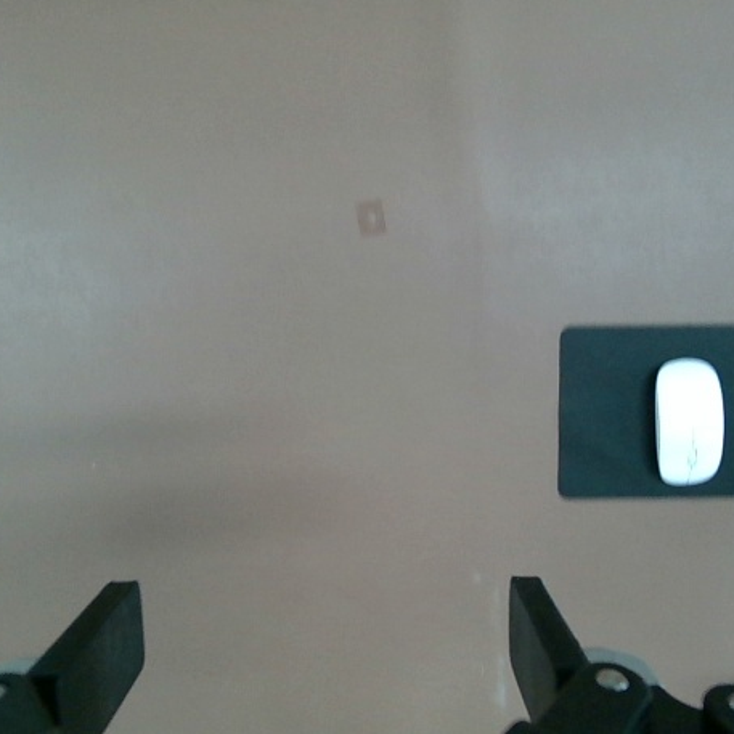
I need the width of the mouse near <688, 420>. Answer in centimetres. Answer: 6.2
How long is the mouse near <688, 420>, measured along its longest visible side (centimetres)? Answer: 11.8
